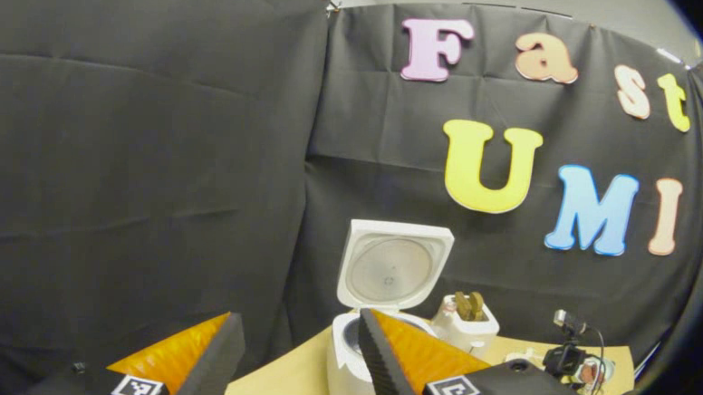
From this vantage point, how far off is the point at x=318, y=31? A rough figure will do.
1115mm
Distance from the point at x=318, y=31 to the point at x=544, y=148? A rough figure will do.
1095mm
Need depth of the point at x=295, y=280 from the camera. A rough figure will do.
1221mm
